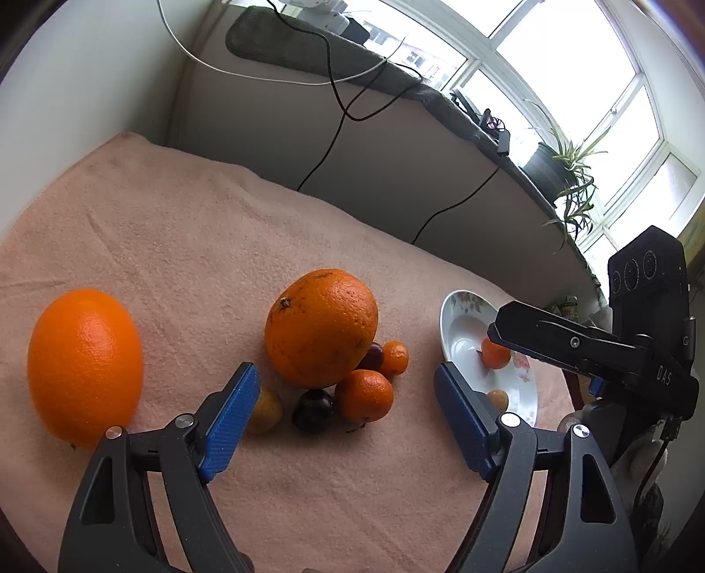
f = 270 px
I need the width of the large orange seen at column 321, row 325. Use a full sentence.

For the large orange seen at column 321, row 325, the width is 6.7 cm.

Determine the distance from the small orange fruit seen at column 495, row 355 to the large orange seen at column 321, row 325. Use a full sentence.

In the real scene, the small orange fruit seen at column 495, row 355 and the large orange seen at column 321, row 325 are separated by 22.1 cm, point to point.

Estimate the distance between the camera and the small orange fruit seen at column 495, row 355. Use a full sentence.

The camera sees the small orange fruit seen at column 495, row 355 at a depth of 25.7 cm.

